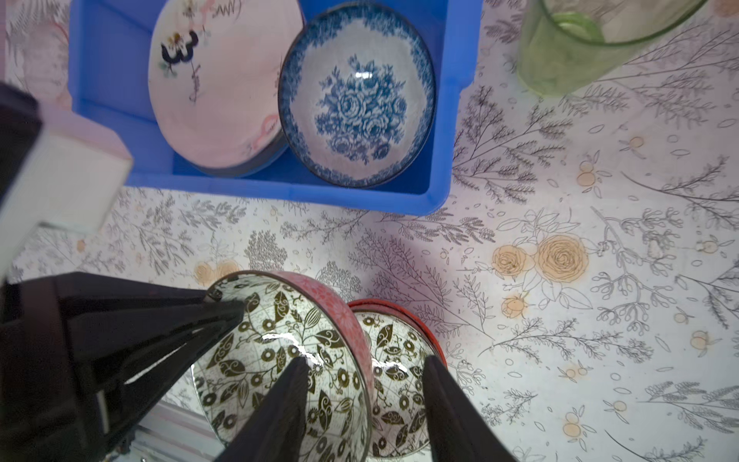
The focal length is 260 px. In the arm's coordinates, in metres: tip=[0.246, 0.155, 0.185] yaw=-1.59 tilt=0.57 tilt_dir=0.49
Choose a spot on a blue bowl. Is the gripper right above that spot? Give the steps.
Blue bowl: pixel (356, 100)
Where the gripper would land: (414, 282)
Error right in the image ~ -0.044 m
Error up in the image ~ 0.157 m
Image right, in the arm's axes = (cos(yaw), sin(yaw)) = (cos(-1.59), sin(-1.59)) = (-0.019, -1.000)
Image up, in the arm's axes = (-sin(yaw), cos(yaw)) = (1.000, -0.019)
Move = error right * image right + error up * image up = -0.044 * (-0.019, -1.000) + 0.157 * (1.000, -0.019) = (0.158, 0.041) m
Goal = tip + move = (0.246, 0.155) + (0.158, 0.041) = (0.404, 0.196) m
Length of the move = sqrt(0.158**2 + 0.041**2) = 0.163 m
Lined up (within 0.02 m)? 0.163 >= 0.02, so no
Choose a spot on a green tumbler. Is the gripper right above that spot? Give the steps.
Green tumbler: pixel (579, 52)
Where the gripper would land: (414, 282)
Error right in the image ~ 0.105 m
Error up in the image ~ 0.144 m
Image right, in the arm's axes = (cos(yaw), sin(yaw)) = (cos(-1.59), sin(-1.59)) = (-0.019, -1.000)
Image up, in the arm's axes = (-sin(yaw), cos(yaw)) = (1.000, -0.019)
Move = error right * image right + error up * image up = 0.105 * (-0.019, -1.000) + 0.144 * (1.000, -0.019) = (0.142, -0.108) m
Goal = tip + move = (0.246, 0.155) + (0.142, -0.108) = (0.388, 0.047) m
Length of the move = sqrt(0.142**2 + (-0.108)**2) = 0.178 m
Lined up (within 0.02 m)? 0.178 >= 0.02, so no
